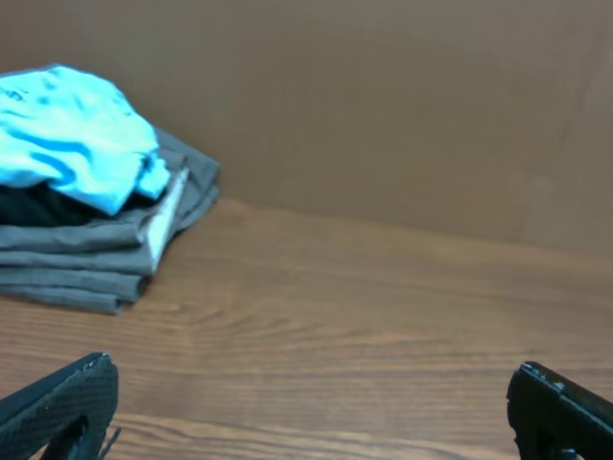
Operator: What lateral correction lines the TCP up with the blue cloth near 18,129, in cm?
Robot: Left: 27.1 centimeters
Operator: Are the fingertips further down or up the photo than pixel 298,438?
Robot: Up
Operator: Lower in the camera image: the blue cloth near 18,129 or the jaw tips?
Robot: The jaw tips
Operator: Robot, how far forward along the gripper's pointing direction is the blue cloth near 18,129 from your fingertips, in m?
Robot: About 0.304 meters
